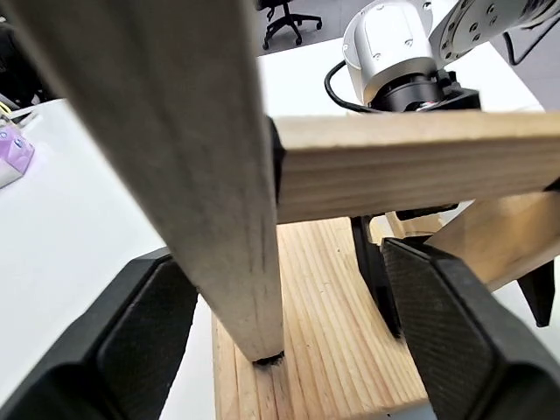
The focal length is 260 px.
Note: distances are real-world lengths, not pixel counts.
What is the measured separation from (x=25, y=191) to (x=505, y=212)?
2.086ft

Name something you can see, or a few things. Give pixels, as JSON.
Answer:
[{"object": "castored office chair", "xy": [294, 17]}]

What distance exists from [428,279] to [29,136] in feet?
2.838

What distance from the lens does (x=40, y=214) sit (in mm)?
390

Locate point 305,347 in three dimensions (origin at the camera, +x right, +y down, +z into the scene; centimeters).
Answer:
(1.1, 7.9, 17.3)

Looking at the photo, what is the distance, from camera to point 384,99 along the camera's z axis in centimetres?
19.8

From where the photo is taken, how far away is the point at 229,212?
0.173 ft

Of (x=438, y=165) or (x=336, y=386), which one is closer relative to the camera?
(x=438, y=165)

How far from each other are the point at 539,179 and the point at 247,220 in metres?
0.091

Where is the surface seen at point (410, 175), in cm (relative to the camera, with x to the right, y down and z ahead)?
(3.0, -1.3, 6.5)

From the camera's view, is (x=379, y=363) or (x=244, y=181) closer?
(x=244, y=181)

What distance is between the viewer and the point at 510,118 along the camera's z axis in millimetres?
63

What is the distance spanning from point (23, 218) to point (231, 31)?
53.4 centimetres

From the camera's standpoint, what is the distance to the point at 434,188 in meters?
0.070

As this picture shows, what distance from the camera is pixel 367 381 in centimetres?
15.6

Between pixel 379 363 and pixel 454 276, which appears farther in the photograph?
pixel 379 363

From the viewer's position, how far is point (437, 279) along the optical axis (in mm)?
64

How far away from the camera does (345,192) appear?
0.063 metres
